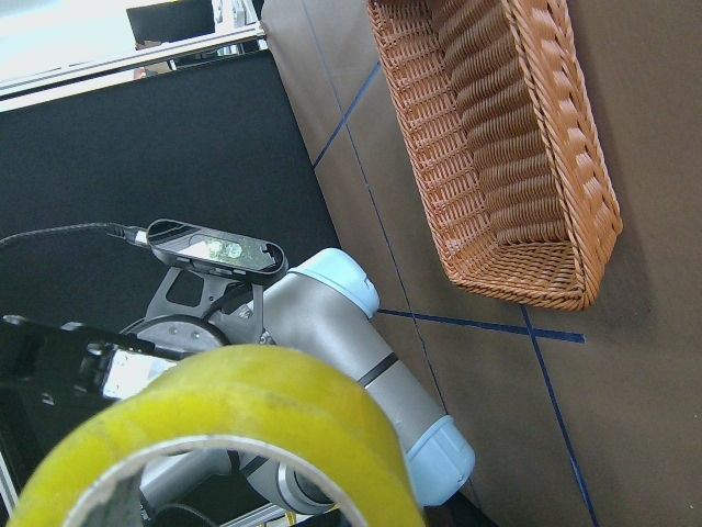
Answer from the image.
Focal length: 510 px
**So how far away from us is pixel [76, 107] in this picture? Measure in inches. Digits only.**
50.0

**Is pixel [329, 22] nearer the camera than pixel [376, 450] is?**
No.

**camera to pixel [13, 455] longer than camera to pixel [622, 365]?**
Yes.

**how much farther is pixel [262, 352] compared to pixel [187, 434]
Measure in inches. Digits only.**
1.0

